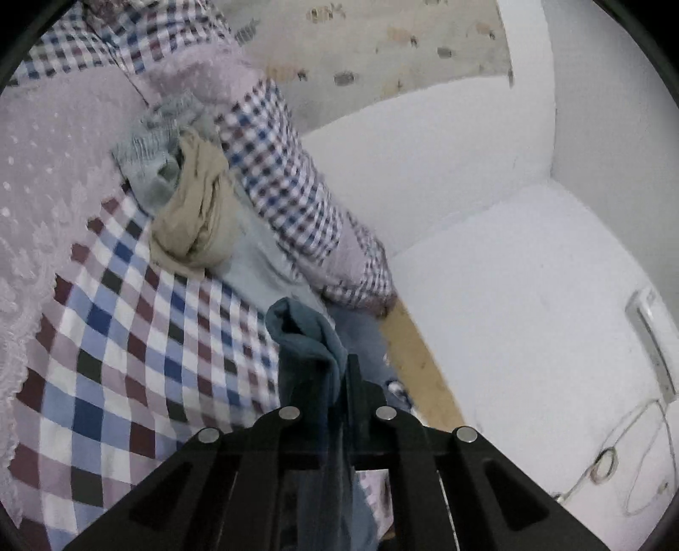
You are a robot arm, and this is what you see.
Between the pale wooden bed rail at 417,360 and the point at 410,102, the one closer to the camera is the point at 410,102.
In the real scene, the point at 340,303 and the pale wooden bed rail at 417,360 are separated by 538 mm, point to point.
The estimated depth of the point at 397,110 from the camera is 1053 mm.
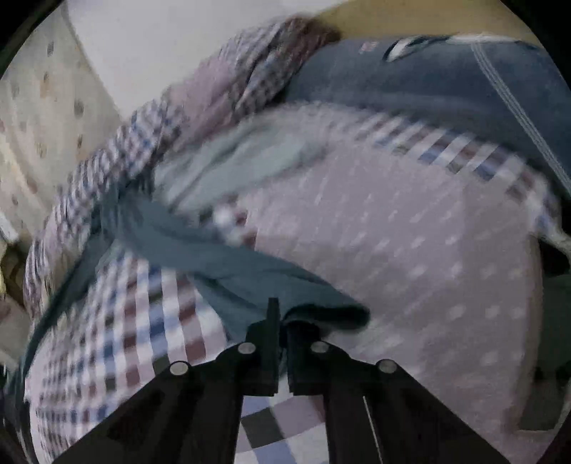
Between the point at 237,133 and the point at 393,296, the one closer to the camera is the point at 393,296.
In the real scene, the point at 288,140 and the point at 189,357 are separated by 375 mm, point to point.
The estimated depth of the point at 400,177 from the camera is 235 mm.
